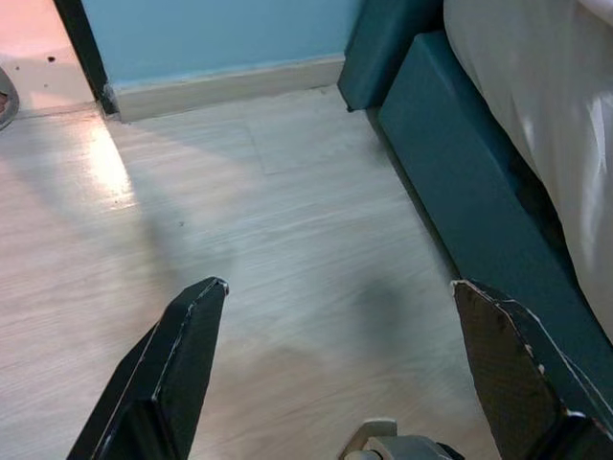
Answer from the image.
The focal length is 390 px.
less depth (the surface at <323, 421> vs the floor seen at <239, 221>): surface at <323, 421>
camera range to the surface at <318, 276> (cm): 65.1
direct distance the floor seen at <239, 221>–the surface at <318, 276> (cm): 16.4
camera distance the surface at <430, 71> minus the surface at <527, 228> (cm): 8.7
